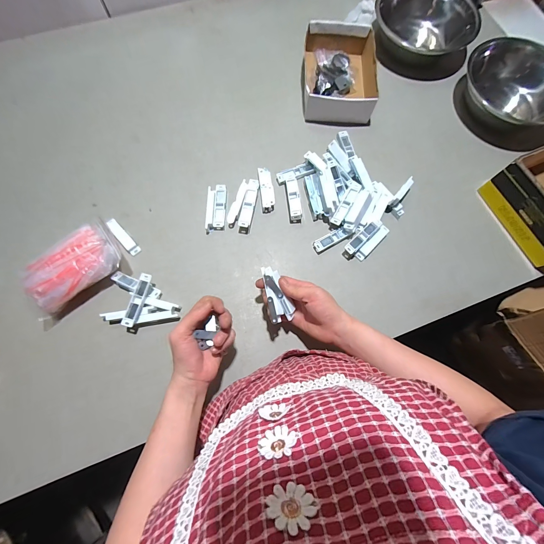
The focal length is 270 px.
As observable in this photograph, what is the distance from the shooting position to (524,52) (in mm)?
599

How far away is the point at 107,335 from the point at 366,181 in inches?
23.45

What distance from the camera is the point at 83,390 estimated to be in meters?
0.466

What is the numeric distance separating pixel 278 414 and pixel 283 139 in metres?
0.579

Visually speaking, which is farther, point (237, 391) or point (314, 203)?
point (314, 203)

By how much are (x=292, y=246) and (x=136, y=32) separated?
2.204 ft

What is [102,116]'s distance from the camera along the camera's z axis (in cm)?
63.2

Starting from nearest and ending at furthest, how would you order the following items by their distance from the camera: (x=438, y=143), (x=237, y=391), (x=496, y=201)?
1. (x=237, y=391)
2. (x=496, y=201)
3. (x=438, y=143)

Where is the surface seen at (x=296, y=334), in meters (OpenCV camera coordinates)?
(0.045, 0.115, 0.495)

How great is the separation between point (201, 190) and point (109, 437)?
1.603 ft

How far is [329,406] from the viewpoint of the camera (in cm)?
21.4

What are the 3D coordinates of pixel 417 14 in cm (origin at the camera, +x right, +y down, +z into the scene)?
(36.6, -64.9, 67.0)

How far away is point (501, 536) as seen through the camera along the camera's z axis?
0.431ft

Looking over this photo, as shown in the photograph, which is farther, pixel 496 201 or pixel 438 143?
pixel 438 143

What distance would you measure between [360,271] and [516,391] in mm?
499

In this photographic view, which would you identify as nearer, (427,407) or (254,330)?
(427,407)

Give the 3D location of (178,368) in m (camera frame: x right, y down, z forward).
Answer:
(-0.130, 0.134, 0.371)

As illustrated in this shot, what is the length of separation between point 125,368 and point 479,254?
2.409 ft

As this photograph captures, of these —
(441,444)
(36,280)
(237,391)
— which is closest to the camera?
(441,444)

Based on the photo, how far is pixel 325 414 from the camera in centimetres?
20.7

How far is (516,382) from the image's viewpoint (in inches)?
24.33

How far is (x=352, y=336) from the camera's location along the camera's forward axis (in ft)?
1.315

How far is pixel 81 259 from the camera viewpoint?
46.5 cm
